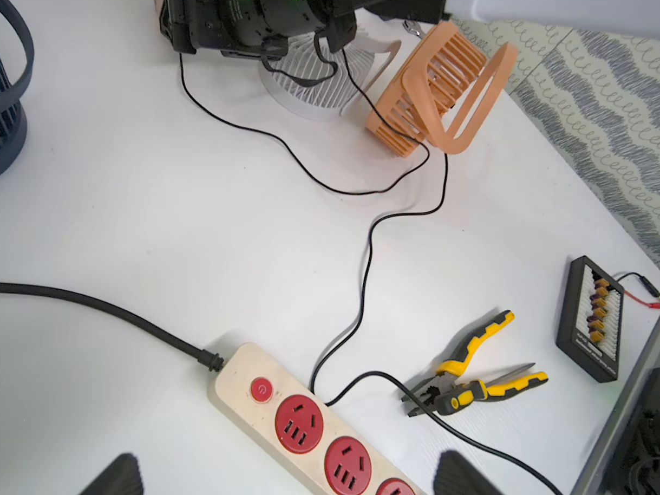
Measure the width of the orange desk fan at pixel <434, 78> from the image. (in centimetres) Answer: 9.2 cm
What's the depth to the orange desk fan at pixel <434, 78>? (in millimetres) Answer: 377 mm
